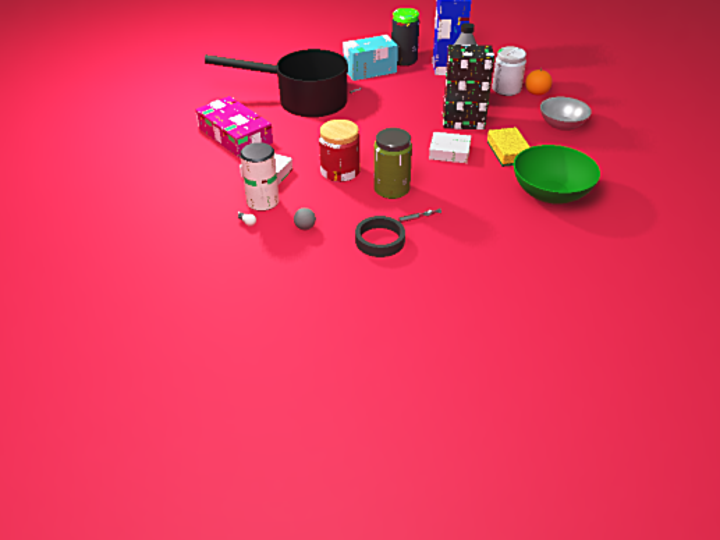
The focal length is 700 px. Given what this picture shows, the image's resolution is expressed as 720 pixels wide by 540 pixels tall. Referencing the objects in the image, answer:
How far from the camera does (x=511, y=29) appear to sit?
2.011 metres

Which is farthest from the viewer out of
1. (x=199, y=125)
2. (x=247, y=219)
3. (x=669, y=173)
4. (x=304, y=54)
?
(x=304, y=54)

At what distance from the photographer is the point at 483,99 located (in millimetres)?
1555

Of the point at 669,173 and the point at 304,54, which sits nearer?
the point at 669,173

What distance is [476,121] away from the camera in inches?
62.73

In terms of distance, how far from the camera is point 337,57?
1696 millimetres

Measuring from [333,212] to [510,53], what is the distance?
648mm

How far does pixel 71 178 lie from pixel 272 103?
50.6 centimetres

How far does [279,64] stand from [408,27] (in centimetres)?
35.6

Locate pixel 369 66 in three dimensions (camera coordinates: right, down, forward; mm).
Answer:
(25, -521, 1775)

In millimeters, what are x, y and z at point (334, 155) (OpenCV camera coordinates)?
(-51, -232, 1406)

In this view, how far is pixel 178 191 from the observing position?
4.705 ft

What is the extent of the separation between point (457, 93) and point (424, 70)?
0.313m

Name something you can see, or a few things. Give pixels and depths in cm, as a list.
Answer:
- bowl (564, 112): 164.2 cm
- box (449, 22): 171.1 cm
- sponge (506, 145): 150.0 cm

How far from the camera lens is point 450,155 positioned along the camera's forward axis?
4.919 ft

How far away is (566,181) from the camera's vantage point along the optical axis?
1.444m

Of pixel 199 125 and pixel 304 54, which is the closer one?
pixel 199 125

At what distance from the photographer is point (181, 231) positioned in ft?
4.387
